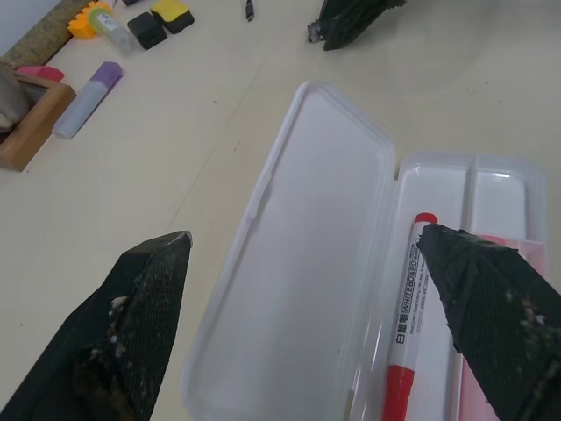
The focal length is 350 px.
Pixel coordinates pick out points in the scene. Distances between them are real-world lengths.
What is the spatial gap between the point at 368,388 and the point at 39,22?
25.73 inches

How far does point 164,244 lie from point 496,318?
76 mm

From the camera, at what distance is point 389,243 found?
230 mm

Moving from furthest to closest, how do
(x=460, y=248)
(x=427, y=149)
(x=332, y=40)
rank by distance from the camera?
(x=332, y=40) > (x=427, y=149) > (x=460, y=248)

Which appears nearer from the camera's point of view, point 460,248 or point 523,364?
point 523,364

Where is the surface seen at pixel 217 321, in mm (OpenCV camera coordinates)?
(-28, 48, 154)

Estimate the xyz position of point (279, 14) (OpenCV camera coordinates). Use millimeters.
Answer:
(-1, -245, 423)

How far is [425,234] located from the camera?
10.4cm

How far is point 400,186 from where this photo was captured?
0.25 metres

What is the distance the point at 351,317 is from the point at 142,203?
20.8cm

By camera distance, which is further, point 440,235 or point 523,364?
point 440,235

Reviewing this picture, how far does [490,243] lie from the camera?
8.0 centimetres

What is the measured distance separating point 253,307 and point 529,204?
0.622 ft

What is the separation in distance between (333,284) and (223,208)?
120mm

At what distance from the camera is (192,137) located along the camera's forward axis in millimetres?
342

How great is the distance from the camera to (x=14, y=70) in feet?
1.60

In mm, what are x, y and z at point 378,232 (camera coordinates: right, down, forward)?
(65, 13, 232)

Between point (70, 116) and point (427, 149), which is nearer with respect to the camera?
point (427, 149)

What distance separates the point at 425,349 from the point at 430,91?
0.21 metres

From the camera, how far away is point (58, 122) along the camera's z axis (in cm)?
39.9

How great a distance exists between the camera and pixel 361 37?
356 millimetres

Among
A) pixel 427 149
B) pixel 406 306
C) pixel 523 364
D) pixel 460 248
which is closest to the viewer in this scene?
pixel 523 364

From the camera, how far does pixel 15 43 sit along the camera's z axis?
50.1cm
